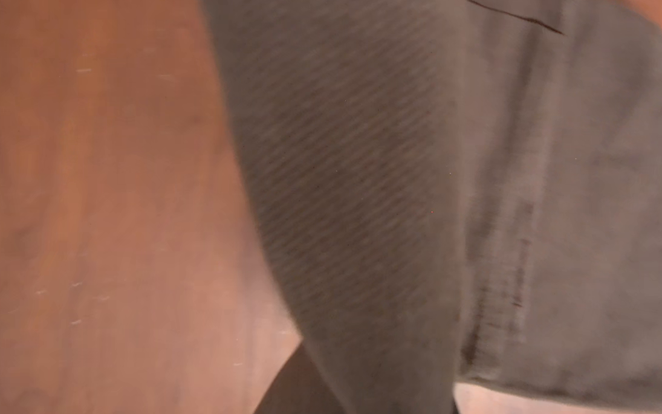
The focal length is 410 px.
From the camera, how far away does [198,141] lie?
267mm

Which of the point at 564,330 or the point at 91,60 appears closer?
the point at 91,60

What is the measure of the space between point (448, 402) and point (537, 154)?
23.1 centimetres

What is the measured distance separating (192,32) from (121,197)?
0.101 metres

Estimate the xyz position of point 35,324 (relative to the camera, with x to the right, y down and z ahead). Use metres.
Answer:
(-0.169, 0.062, 0.292)

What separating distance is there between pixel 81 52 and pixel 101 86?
20mm

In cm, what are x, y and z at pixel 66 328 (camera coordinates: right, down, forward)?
(-15.3, 6.5, 29.3)

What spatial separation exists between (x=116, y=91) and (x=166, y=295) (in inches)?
4.68

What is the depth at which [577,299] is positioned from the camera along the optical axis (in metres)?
0.280

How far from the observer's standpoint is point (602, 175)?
0.856ft

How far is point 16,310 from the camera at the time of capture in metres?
0.291

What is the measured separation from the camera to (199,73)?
0.259 metres

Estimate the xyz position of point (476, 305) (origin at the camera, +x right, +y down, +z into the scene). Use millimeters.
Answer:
(102, 64, 276)

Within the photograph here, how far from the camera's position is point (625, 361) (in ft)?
0.953

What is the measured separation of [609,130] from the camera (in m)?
0.254

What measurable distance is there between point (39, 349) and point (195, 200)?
0.403ft

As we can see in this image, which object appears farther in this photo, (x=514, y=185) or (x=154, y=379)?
(x=154, y=379)

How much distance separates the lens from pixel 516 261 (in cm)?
27.4

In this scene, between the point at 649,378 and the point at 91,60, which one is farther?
the point at 649,378

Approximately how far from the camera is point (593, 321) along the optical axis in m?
0.284

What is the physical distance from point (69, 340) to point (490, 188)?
27.7 centimetres
